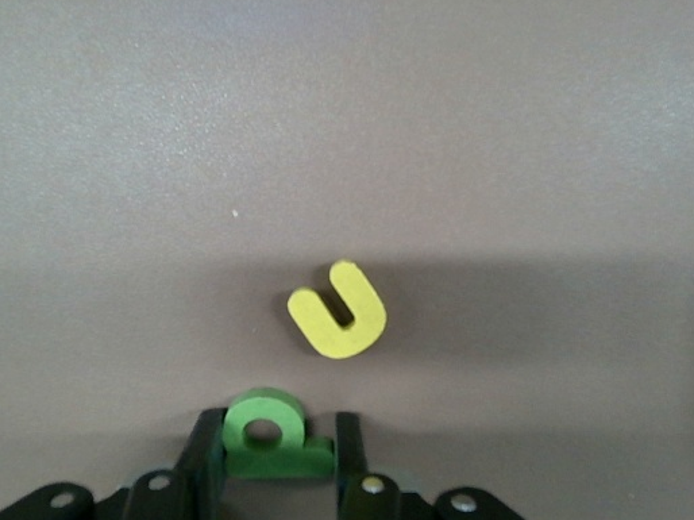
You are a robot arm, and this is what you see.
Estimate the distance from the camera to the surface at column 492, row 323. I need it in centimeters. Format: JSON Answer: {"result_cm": 15.8}
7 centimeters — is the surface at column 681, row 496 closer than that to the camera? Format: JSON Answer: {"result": false}
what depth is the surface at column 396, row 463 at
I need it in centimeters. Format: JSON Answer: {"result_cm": 16.0}
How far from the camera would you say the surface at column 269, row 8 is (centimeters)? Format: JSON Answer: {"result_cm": 14.7}
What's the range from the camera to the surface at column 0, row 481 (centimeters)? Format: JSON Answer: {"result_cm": 15.4}
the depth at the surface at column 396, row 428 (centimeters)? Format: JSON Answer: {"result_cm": 15.9}
